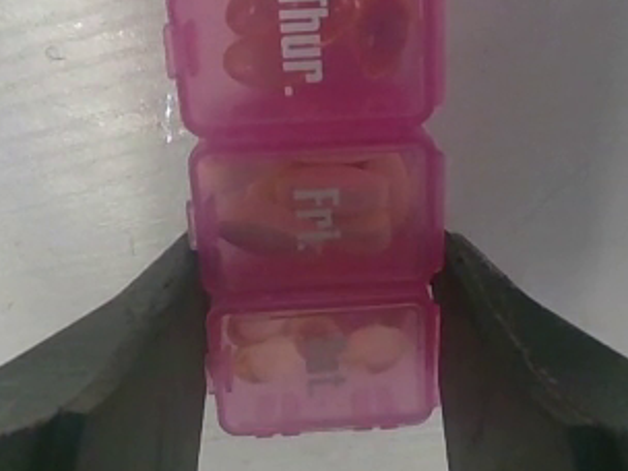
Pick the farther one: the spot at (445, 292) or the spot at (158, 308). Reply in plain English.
The spot at (445, 292) is the farther one.
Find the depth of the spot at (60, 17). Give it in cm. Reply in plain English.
Somewhere near 14.4 centimetres.
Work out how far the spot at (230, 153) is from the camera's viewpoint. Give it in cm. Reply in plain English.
Looks like 12.2 centimetres.
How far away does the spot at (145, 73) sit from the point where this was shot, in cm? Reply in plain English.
I'd say 14.9 centimetres.
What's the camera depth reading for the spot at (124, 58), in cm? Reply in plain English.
Close to 14.8 centimetres.
